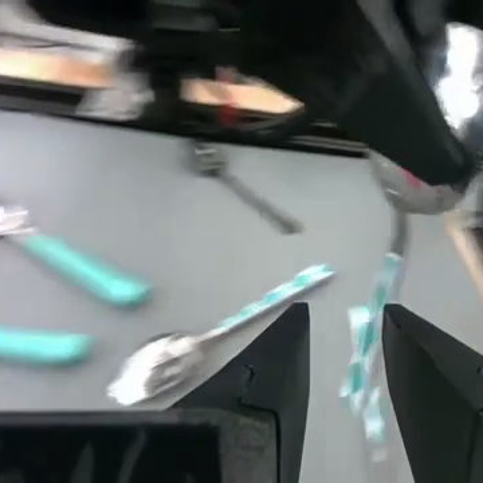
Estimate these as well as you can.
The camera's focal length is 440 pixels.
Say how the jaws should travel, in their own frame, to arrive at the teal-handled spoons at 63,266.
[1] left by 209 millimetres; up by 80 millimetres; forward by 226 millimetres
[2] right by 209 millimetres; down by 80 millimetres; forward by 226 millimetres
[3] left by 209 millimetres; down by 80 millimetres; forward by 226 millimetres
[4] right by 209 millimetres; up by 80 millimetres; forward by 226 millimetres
[3]
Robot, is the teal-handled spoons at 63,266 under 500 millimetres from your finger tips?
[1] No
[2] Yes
[2]
